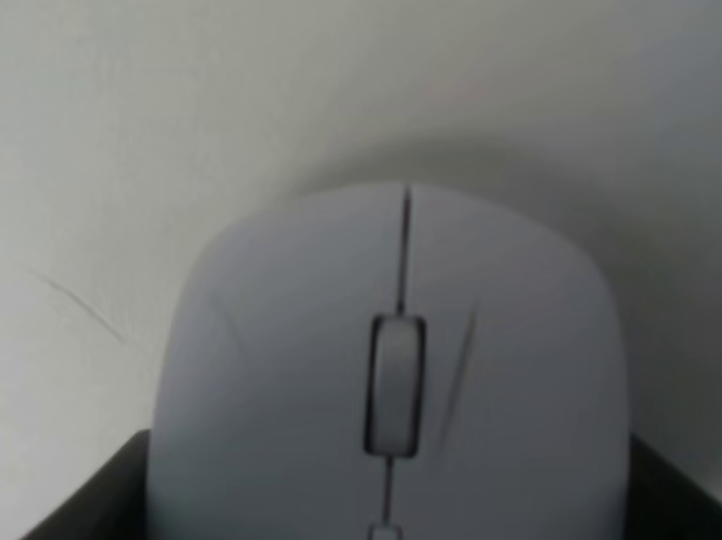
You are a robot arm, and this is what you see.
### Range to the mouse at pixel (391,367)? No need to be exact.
9 cm

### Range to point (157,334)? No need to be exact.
13 cm

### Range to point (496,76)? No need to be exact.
11 cm

